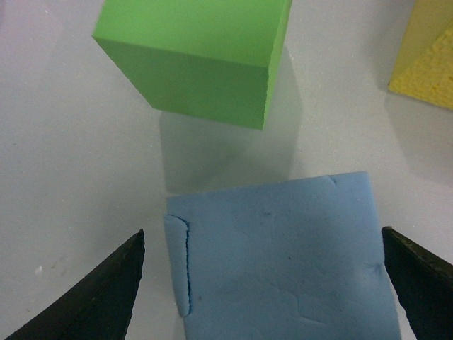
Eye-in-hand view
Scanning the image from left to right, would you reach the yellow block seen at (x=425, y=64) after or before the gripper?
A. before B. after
B. after
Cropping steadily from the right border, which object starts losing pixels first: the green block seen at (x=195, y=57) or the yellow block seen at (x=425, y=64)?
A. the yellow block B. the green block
A. the yellow block
